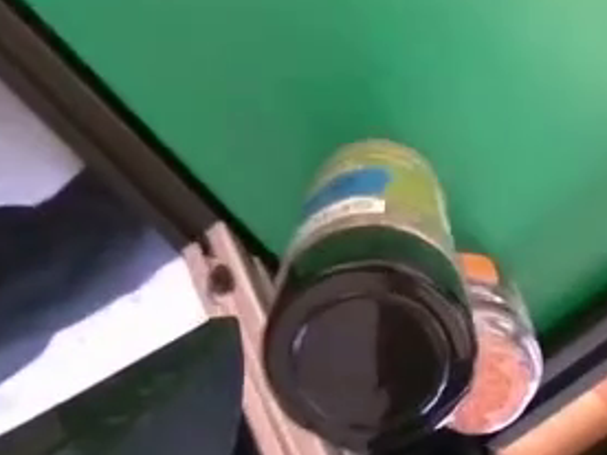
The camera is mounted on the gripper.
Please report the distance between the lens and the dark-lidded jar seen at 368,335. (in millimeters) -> 147 mm
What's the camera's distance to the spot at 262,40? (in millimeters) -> 234 mm
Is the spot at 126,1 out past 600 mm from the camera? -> no
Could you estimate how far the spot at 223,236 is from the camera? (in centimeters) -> 25.4 cm
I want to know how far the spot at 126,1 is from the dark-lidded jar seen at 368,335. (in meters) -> 0.147 m
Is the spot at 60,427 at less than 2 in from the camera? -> no
